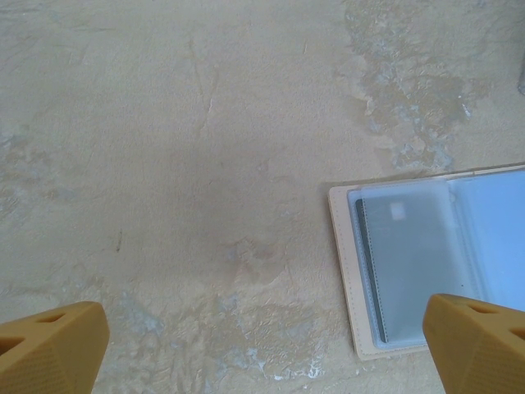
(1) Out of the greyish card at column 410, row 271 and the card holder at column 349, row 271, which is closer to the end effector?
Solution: the card holder
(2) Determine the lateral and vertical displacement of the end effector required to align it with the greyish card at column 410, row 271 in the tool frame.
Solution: right by 9.4 cm / down by 6.0 cm
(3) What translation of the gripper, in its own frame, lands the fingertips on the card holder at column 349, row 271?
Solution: right by 5.5 cm / down by 6.0 cm / forward by 9.2 cm
